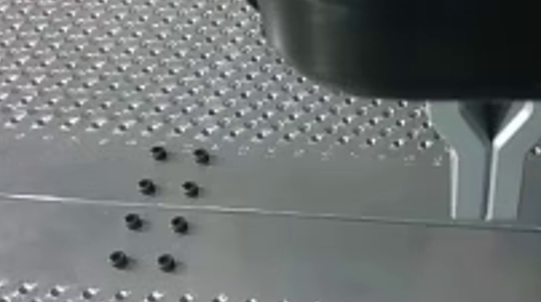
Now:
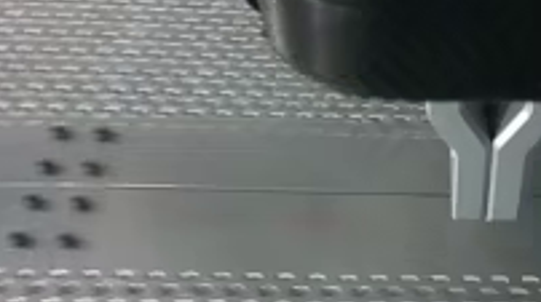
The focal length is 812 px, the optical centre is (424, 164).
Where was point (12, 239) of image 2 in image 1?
[112, 259]
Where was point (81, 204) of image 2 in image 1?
[180, 226]
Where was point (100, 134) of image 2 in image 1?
[197, 156]
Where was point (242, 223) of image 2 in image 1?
[338, 252]
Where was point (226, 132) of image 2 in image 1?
[322, 157]
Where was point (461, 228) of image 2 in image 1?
out of view
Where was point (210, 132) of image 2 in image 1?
[306, 157]
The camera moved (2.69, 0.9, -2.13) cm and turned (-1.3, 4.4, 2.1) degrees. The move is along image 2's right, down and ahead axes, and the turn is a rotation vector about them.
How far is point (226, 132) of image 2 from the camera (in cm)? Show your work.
Match in image 1: (322, 157)
Lens distortion: small
Corrected for the turn = (322, 157) rotated by (1.3, -4.4, -2.1) degrees = (257, 143)
Disparity in x = 257 - 226 = 31 px
Pixels from centre = 257 - 424 = -167 px
Depth = (focal length * move right - pixels from centre * move ahead) / disparity = (812 * 2.69 - (-167) * (-2.13)) / 31 = (2184.28 - 355.71) / 31 = 1828.57 / 31 = 59.0 cm
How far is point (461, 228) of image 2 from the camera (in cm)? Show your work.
Match in image 1: out of view, so can't triangulate
Depth by eye ~ 55.4 cm
